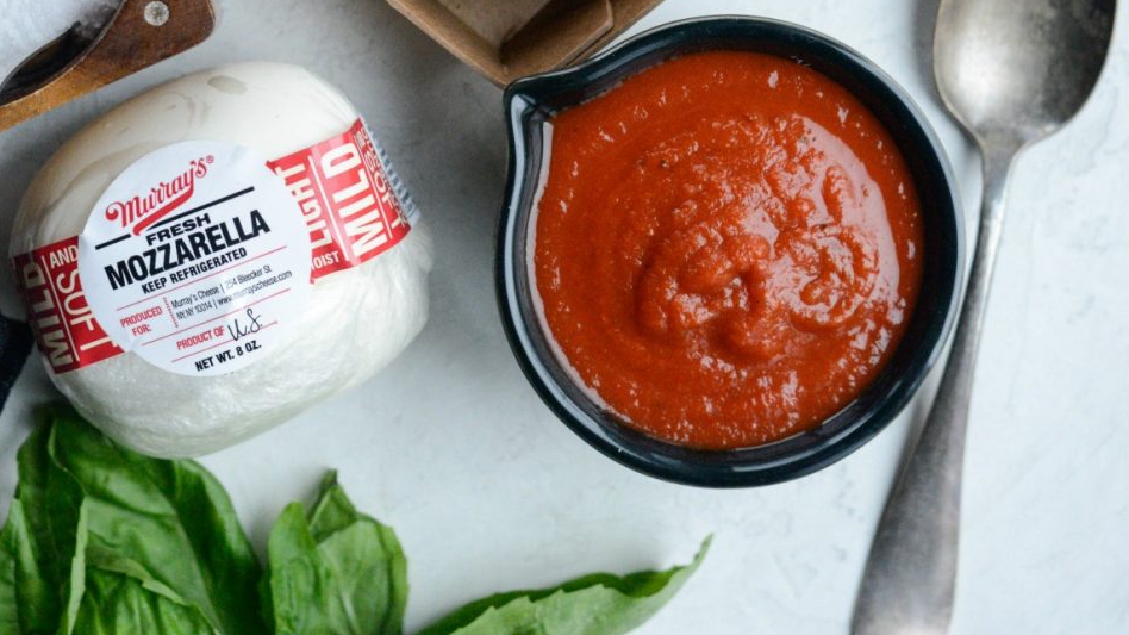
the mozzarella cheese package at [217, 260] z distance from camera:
47 cm.
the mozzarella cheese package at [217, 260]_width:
8 cm.
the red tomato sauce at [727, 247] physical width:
8 cm.
